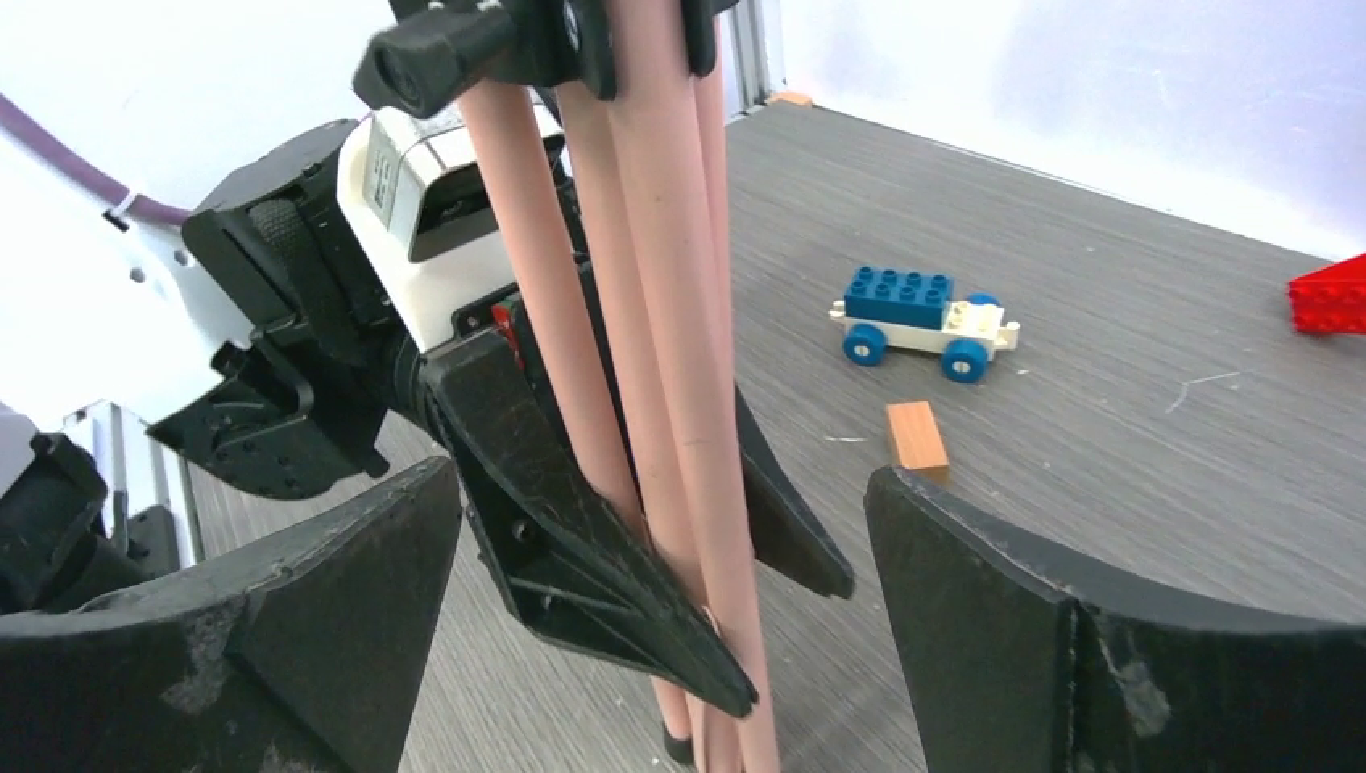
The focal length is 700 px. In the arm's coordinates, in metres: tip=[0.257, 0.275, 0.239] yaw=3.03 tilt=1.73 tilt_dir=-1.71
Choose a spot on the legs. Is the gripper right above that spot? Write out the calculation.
Legs: at (677, 371)
Spot straight below the gripper: (698, 612)
Offset right in the picture ≈ 0.007 m (measured in the arm's xy plane; from this camera angle, the point appears left of the landing spot)
Offset up in the picture ≈ 0.010 m
Picture right, in the arm's axes = (cos(yaw), sin(yaw)) = (cos(3.03), sin(3.03)) = (-0.994, 0.111)
Picture up, in the arm's axes = (-sin(yaw), cos(yaw)) = (-0.111, -0.994)
Move = offset right × picture right + offset up × picture up = 0.007 × (-0.994, 0.111) + 0.010 × (-0.111, -0.994) = (-0.008, -0.009) m
New position = tip + move = (0.257, 0.275) + (-0.008, -0.009) = (0.249, 0.266) m
Length of the move = √((-0.008)² + (-0.009)²) = 0.012 m
Lined up (within 0.02 m)? 0.012 < 0.02, so yes
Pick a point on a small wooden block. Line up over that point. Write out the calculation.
Small wooden block: at (917, 437)
Spot straight below the gripper: (698, 612)
Offset right in the picture ≈ 0.109 m
Offset up in the picture ≈ 0.180 m
Picture right, in the arm's axes = (cos(yaw), sin(yaw)) = (cos(3.03), sin(3.03)) = (-0.994, 0.111)
Picture up, in the arm's axes = (-sin(yaw), cos(yaw)) = (-0.111, -0.994)
Move = offset right × picture right + offset up × picture up = 0.109 × (-0.994, 0.111) + 0.180 × (-0.111, -0.994) = (-0.128, -0.167) m
New position = tip + move = (0.257, 0.275) + (-0.128, -0.167) = (0.129, 0.108) m
Length of the move = √((-0.128)² + (-0.167)²) = 0.210 m
Lined up before moving (within 0.02 m)? 0.210 ≥ 0.02, so no
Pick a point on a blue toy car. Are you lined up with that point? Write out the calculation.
Blue toy car: at (925, 314)
Spot straight below the gripper: (698, 612)
Offset right in the picture ≈ 0.135 m
Offset up in the picture ≈ 0.266 m
Picture right, in the arm's axes = (cos(yaw), sin(yaw)) = (cos(3.03), sin(3.03)) = (-0.994, 0.111)
Picture up, in the arm's axes = (-sin(yaw), cos(yaw)) = (-0.111, -0.994)
Move = offset right × picture right + offset up × picture up = 0.135 × (-0.994, 0.111) + 0.266 × (-0.111, -0.994) = (-0.164, -0.249) m
New position = tip + move = (0.257, 0.275) + (-0.164, -0.249) = (0.093, 0.026) m
Length of the move = √((-0.164)² + (-0.249)²) = 0.298 m
Lined up (within 0.02 m)? 0.298 ≥ 0.02, so no
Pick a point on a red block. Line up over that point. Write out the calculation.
Red block: at (1329, 293)
Spot straight below the gripper: (698, 612)
Offset right in the picture ≈ 0.349 m
Offset up in the picture ≈ 0.229 m
Picture right, in the arm's axes = (cos(yaw), sin(yaw)) = (cos(3.03), sin(3.03)) = (-0.994, 0.111)
Picture up, in the arm's axes = (-sin(yaw), cos(yaw)) = (-0.111, -0.994)
Move = offset right × picture right + offset up × picture up = 0.349 × (-0.994, 0.111) + 0.229 × (-0.111, -0.994) = (-0.372, -0.189) m
New position = tip + move = (0.257, 0.275) + (-0.372, -0.189) = (-0.115, 0.086) m
Length of the move = √((-0.372)² + (-0.189)²) = 0.417 m
Lined up before moving (within 0.02 m)? 0.417 ≥ 0.02, so no
